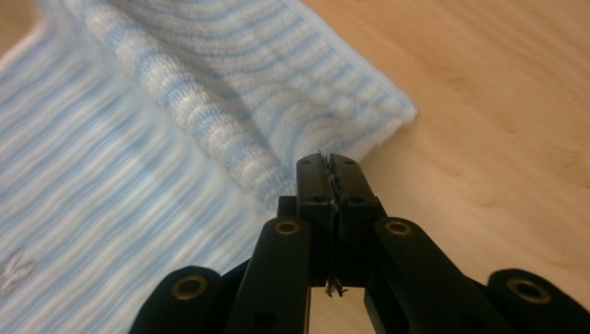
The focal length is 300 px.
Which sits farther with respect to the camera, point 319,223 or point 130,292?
point 130,292

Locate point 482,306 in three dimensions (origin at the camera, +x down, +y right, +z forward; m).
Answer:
(0.023, 0.031, 0.050)

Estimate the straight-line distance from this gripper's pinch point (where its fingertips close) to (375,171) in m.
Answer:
0.124

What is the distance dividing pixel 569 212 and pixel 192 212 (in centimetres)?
27.7

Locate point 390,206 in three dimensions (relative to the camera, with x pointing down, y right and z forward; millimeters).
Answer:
(29, 70, 220)

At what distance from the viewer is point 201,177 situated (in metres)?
0.217

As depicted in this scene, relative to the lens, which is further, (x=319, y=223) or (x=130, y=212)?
(x=130, y=212)

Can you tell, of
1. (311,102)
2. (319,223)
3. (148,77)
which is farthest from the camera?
(311,102)

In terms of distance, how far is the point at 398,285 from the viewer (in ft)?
0.194

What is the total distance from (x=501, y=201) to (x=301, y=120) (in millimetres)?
161

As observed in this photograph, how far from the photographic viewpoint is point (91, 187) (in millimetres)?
216

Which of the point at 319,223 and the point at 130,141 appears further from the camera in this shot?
the point at 130,141

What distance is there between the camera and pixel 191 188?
217 mm

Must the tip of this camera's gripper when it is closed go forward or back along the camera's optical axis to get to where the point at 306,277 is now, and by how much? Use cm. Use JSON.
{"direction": "back", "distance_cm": 5.4}

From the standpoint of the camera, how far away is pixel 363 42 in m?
0.245

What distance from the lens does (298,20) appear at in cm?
24.2

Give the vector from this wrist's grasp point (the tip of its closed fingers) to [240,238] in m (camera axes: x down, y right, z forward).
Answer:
(0.044, -0.047, 0.098)

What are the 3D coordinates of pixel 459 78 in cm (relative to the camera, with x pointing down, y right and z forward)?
(-7.1, 13.3, 24.1)

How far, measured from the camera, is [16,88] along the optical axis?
0.222 m

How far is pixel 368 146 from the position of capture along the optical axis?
0.722 ft

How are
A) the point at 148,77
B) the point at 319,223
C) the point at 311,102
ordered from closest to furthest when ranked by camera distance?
the point at 319,223 → the point at 148,77 → the point at 311,102

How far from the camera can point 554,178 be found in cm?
22.8

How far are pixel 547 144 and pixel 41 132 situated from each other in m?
0.382

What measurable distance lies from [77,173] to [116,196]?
0.112 feet

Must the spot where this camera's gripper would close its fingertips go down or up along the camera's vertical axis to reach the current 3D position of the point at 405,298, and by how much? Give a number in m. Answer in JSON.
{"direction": "down", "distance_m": 0.018}

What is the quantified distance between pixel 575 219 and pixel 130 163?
1.083 ft

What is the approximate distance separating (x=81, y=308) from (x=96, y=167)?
0.096 metres
